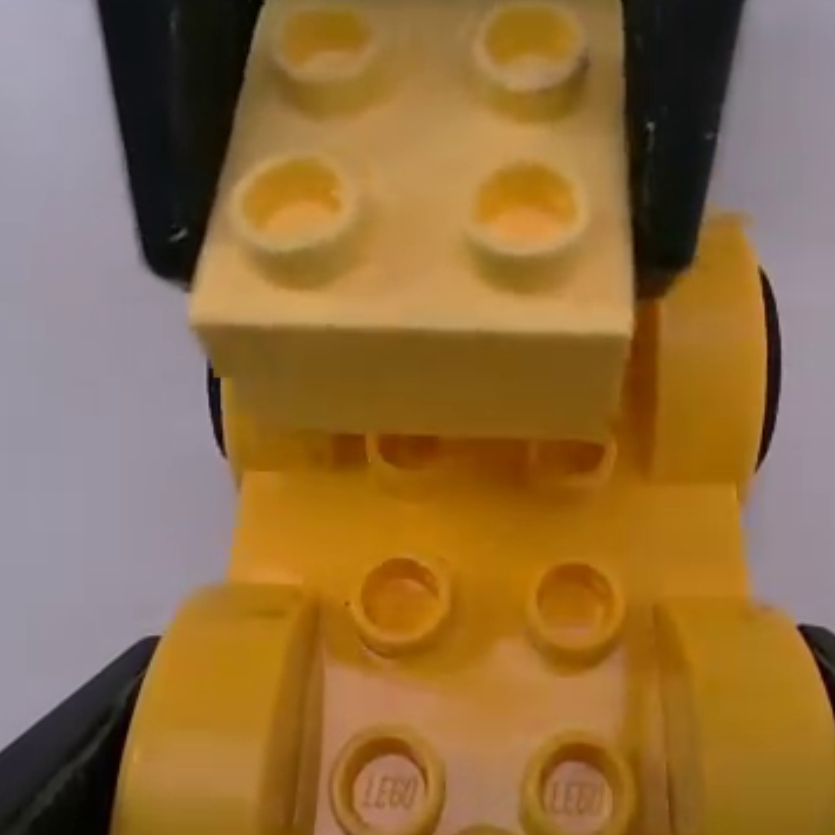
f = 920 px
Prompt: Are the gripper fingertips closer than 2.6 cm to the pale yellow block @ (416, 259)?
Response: No

